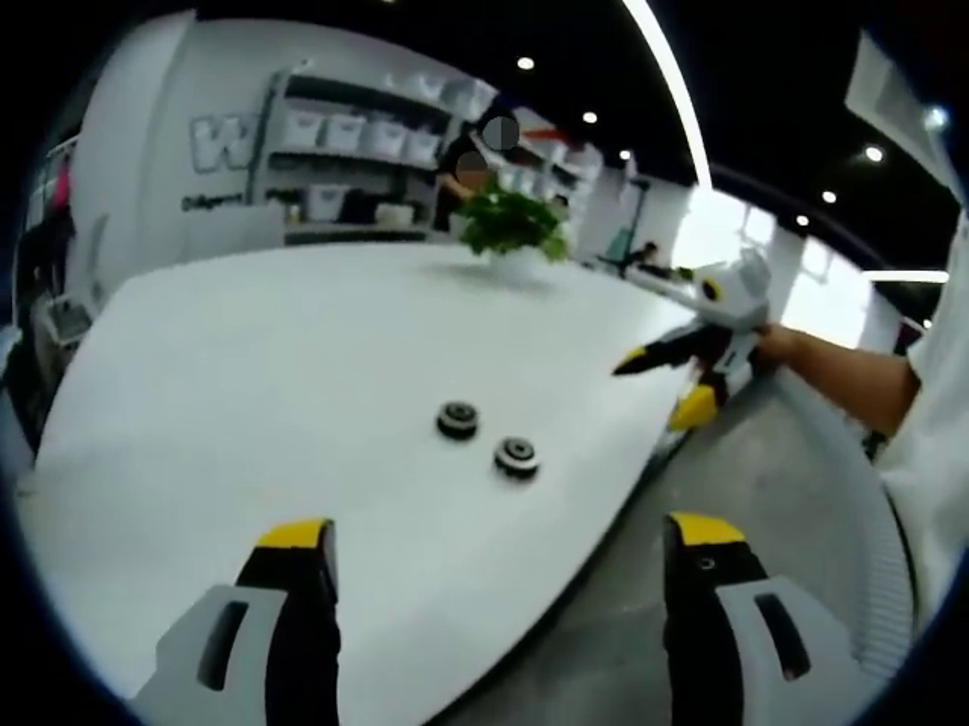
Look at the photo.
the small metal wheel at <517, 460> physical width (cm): 4.1
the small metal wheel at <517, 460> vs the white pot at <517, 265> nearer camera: small metal wheel
